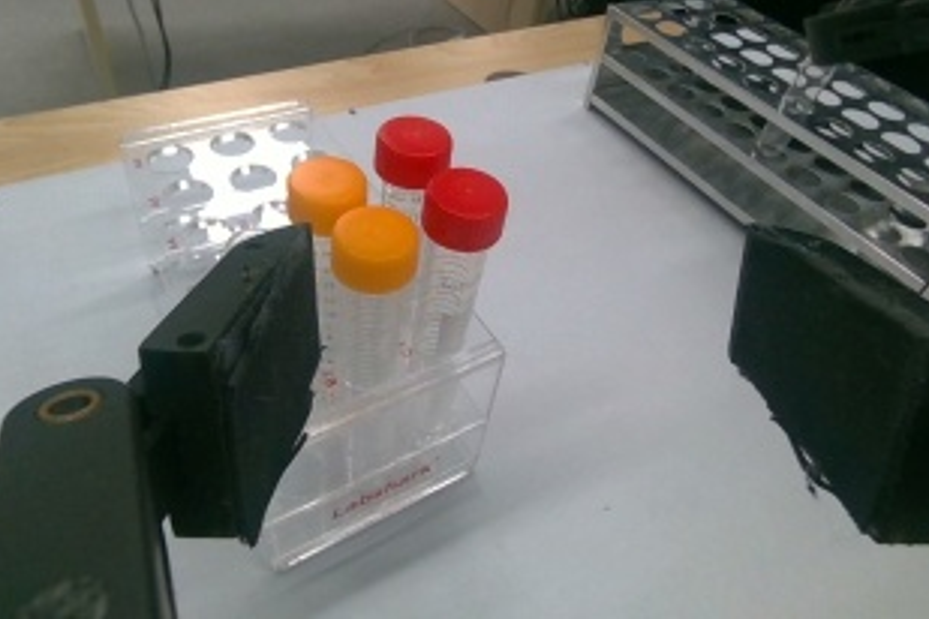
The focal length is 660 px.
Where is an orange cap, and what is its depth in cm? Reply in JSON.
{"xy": [374, 235], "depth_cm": 15.4}
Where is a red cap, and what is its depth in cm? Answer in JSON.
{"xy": [467, 199], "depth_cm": 15.8}
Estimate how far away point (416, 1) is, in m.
2.248
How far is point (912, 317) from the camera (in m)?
0.071
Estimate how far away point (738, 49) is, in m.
0.382
